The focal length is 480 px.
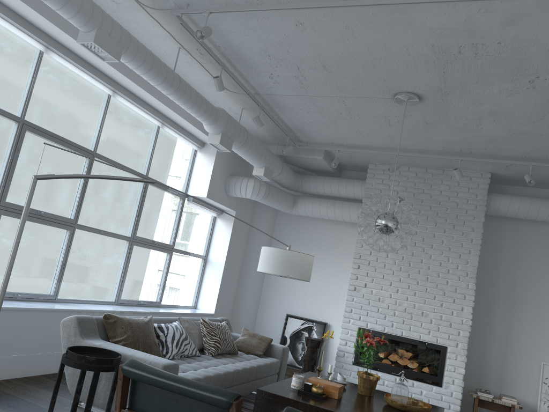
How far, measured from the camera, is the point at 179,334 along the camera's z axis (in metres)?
4.29

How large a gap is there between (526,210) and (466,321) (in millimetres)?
1662

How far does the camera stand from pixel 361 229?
175 inches

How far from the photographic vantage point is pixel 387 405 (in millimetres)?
3925

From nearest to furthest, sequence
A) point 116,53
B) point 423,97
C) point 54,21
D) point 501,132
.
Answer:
point 116,53 < point 54,21 < point 423,97 < point 501,132

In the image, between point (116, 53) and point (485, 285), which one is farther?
point (485, 285)

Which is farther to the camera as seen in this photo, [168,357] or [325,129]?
[325,129]

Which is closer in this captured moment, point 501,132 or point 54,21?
point 54,21

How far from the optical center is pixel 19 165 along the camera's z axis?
18.4m

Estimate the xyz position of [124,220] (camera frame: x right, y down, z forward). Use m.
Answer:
(-7.43, 0.73, 23.57)

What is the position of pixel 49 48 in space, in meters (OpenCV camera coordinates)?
(-2.02, -1.42, 4.26)

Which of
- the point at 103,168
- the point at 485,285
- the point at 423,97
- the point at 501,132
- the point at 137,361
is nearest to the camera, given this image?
the point at 137,361

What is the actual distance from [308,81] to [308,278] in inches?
83.0

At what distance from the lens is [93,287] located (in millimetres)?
22153

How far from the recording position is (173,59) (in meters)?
4.88

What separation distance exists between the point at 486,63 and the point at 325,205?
378 centimetres

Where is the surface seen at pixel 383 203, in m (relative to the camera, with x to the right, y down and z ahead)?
(0.99, -0.03, 4.31)

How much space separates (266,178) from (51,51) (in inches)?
124

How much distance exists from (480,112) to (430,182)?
82.3 inches

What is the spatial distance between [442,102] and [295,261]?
230cm

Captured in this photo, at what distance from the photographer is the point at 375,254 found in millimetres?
6736

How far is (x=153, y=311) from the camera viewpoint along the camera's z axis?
18.7 ft

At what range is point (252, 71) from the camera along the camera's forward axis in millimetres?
4795
